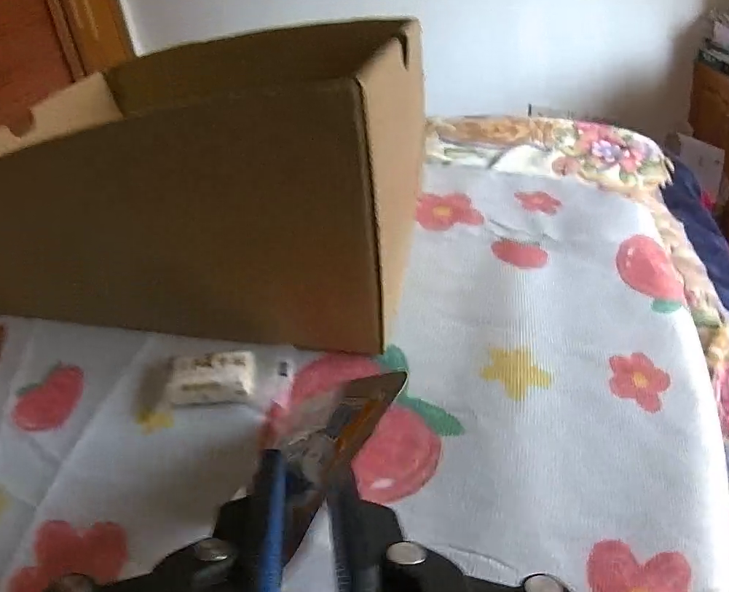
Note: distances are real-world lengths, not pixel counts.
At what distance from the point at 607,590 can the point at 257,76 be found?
1.303ft

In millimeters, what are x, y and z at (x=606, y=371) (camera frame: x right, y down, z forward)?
(114, 32, 186)

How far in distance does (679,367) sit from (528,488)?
0.367 feet

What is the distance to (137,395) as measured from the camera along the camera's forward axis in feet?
0.627

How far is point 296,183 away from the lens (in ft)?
0.488

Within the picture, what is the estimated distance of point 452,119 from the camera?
108.4 centimetres

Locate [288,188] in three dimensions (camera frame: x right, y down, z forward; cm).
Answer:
(-2.5, -3.7, 15.0)

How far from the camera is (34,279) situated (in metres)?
0.214

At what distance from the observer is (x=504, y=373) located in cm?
19.0

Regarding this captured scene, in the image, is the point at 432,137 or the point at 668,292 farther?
the point at 432,137

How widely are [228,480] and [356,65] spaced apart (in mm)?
303

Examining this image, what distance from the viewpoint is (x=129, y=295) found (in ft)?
0.675

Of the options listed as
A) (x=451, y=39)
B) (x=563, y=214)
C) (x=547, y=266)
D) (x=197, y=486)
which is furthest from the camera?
(x=451, y=39)

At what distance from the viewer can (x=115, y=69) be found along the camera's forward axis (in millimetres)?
344

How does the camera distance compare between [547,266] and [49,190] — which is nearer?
[49,190]

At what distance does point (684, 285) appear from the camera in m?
0.596

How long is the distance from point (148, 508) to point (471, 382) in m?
0.144

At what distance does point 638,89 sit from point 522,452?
77.11 inches

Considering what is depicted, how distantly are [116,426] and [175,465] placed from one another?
0.041 m

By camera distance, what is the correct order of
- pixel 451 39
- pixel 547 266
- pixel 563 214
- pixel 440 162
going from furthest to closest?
pixel 451 39 → pixel 440 162 → pixel 563 214 → pixel 547 266

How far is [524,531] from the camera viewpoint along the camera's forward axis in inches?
5.29

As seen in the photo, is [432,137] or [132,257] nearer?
[132,257]

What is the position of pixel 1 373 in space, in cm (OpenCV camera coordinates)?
(-22.3, 4.2, 20.8)
